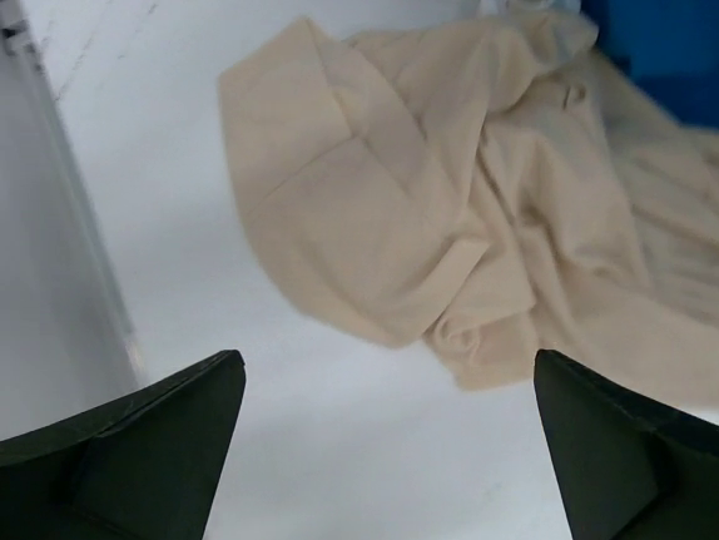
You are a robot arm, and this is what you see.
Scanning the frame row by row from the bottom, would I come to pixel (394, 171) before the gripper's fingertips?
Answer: no
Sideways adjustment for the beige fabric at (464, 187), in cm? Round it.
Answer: right 4
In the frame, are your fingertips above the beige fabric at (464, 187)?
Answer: no
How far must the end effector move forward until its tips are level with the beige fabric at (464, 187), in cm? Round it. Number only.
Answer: 14
